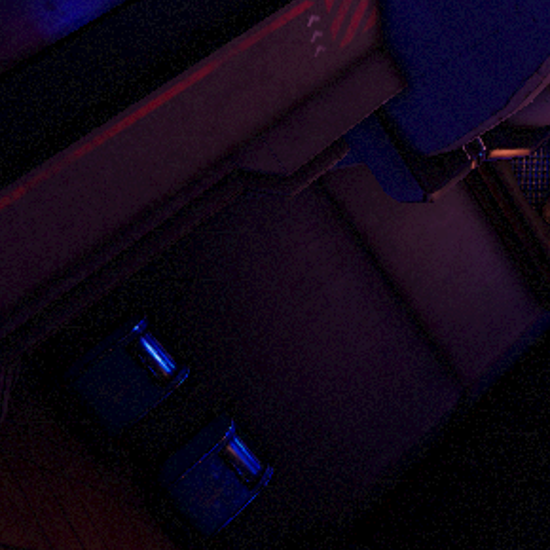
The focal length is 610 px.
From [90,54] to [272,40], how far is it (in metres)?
0.68

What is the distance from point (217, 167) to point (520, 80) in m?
1.26

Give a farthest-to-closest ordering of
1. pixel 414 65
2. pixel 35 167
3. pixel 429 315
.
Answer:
pixel 429 315, pixel 414 65, pixel 35 167

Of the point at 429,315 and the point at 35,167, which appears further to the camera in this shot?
the point at 429,315

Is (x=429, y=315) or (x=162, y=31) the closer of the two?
(x=162, y=31)

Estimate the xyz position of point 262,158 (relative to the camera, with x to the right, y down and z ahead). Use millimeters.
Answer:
(-38, -515, 2612)

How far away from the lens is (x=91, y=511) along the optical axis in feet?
17.4

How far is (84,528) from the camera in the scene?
4.91m

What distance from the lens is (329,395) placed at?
8791 millimetres

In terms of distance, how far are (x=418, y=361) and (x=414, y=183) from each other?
6.27 m

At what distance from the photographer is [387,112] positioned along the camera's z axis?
10.2 ft

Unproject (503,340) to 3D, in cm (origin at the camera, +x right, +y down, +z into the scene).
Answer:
(373, 102, 951)

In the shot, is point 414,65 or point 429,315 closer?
point 414,65

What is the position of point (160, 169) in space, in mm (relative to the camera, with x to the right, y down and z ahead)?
(-427, -421, 2400)

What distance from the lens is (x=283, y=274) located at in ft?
27.7

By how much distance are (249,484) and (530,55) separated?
6.48 m

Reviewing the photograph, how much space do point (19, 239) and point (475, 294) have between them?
8149 mm

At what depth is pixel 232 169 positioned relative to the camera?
102 inches

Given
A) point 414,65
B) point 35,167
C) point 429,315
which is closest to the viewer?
point 35,167

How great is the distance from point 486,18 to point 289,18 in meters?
0.75

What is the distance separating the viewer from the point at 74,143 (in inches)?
82.8

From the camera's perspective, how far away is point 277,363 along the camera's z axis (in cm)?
854

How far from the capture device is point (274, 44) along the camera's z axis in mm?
2321
